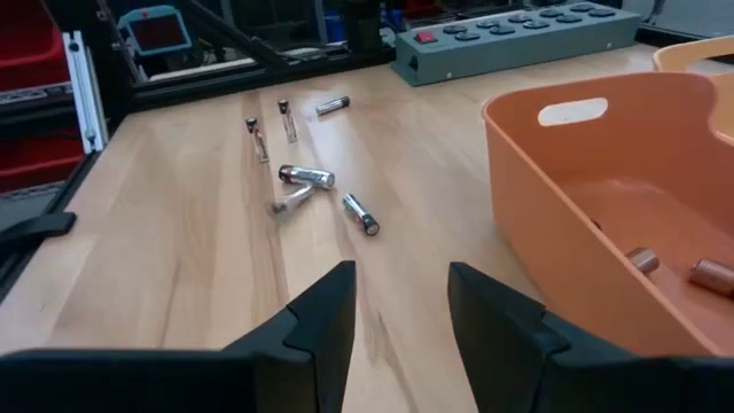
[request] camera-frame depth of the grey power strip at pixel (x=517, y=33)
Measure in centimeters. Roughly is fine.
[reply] That's 48 centimeters.
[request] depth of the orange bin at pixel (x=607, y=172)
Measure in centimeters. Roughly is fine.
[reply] 26 centimeters or so.
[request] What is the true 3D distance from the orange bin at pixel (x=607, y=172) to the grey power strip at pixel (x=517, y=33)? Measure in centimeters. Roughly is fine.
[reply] approx 30 centimeters
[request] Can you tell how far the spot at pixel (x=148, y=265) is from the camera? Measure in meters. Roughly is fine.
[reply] Around 0.26 meters.
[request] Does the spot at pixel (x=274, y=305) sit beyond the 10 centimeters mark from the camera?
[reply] yes
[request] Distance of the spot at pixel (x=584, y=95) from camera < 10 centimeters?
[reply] no
